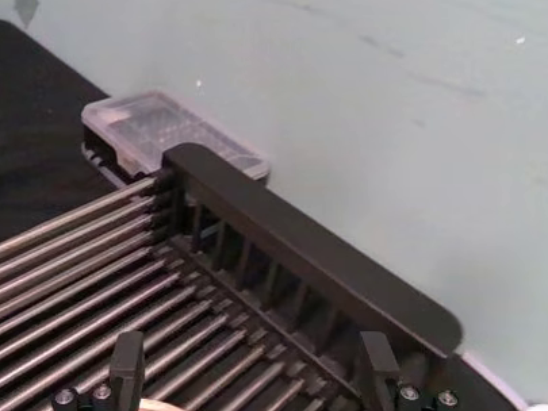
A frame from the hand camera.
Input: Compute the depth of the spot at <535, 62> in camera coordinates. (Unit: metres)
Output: 0.283
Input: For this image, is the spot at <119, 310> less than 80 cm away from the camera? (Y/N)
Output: Y.
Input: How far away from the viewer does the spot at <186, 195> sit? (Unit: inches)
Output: 14.9
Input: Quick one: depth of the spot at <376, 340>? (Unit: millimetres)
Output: 178
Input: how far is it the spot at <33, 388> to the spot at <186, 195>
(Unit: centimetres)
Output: 15.8
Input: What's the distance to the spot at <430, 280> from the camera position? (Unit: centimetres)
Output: 37.9
